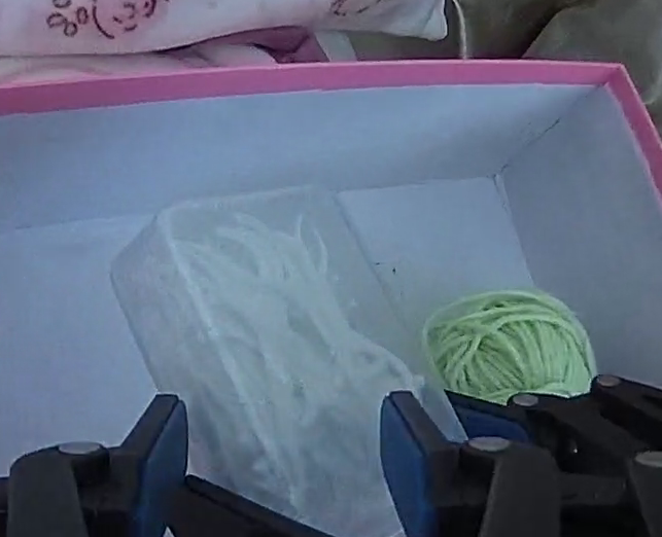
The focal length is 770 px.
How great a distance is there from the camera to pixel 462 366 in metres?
0.29

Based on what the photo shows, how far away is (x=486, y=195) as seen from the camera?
1.318ft

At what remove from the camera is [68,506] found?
0.08 metres

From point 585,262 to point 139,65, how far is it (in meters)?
0.23

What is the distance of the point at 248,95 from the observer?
0.834ft

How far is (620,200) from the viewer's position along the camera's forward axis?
0.33m

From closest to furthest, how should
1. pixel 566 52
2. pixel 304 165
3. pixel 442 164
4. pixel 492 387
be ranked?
pixel 492 387
pixel 304 165
pixel 442 164
pixel 566 52

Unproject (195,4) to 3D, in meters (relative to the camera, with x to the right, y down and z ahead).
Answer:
(-0.063, -0.125, 0.345)

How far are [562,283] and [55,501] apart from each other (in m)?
0.32

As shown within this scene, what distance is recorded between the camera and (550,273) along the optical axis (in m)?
0.38

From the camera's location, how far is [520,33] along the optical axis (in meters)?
0.65

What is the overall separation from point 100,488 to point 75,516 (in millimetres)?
21

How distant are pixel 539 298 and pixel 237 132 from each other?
0.443 feet

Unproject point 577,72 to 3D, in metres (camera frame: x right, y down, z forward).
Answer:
(0.106, -0.083, 0.312)

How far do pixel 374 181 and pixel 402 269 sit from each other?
44 millimetres

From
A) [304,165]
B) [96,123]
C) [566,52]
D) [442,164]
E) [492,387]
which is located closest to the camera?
[96,123]

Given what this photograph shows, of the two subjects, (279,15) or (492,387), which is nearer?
(492,387)

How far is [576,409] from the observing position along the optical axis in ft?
0.63

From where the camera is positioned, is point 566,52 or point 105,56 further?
point 566,52

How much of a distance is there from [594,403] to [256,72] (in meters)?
0.15

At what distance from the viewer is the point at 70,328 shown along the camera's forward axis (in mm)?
302

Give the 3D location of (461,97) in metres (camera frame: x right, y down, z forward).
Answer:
(0.053, -0.069, 0.302)

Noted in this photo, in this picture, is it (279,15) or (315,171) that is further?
(279,15)
